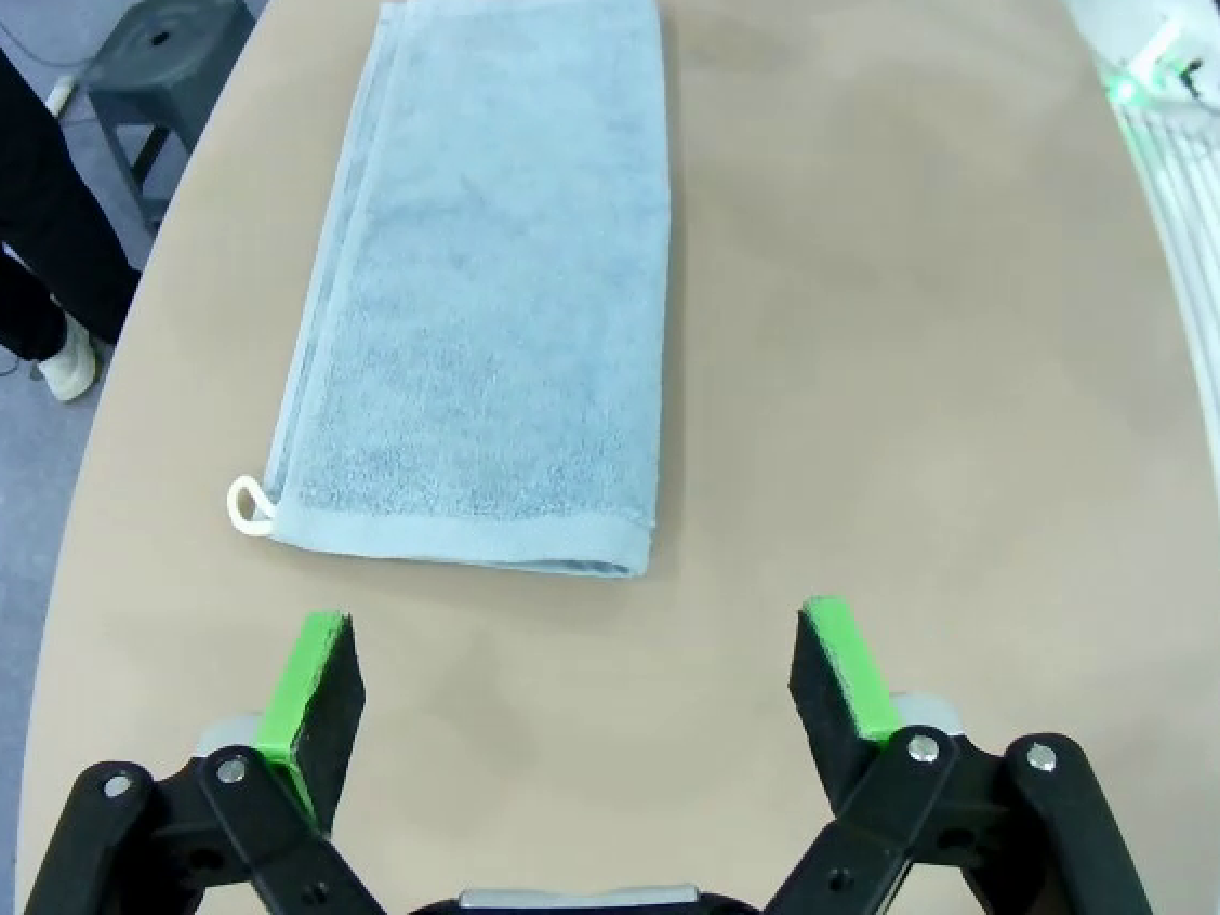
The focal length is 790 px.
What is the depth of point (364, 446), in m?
0.34
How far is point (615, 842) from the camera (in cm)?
27.7
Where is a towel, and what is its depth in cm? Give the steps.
Location: (483, 308)
Edge pixels: (317, 250), (666, 281)
Apparent size = sqrt((666 - 317)^2 + (281 - 250)^2) = 350 px
True size ≈ 17.6 cm
Distance = focal length * true size / apparent size = 790 * 17.6 / 350 = 39.7 cm
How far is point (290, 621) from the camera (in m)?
0.31
